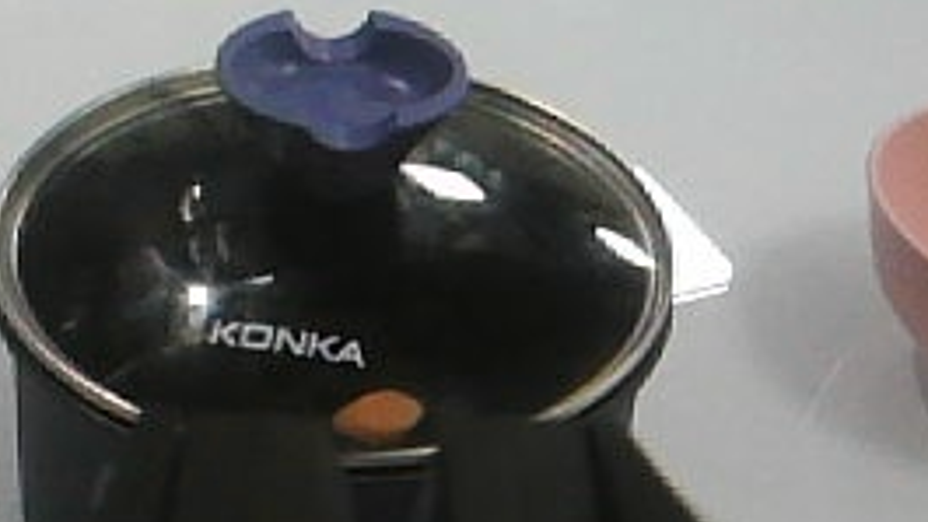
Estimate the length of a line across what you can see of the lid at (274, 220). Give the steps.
Actual size ≈ 17.1 cm
Endpoints: (11, 179), (668, 283)
Size in the image = sqrt((668 - 11)^2 + (283 - 179)^2) = 665 px
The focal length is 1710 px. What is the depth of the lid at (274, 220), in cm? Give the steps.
Depth = focal length * actual size / size in the image = 1710 * 17.1 / 665 = 44.0 cm
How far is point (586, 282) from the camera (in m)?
0.431
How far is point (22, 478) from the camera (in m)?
0.445
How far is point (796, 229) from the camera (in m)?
0.611
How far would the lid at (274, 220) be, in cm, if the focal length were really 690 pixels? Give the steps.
Depth = focal length * actual size / size in the image = 690 * 17.1 / 665 = 17.7 cm
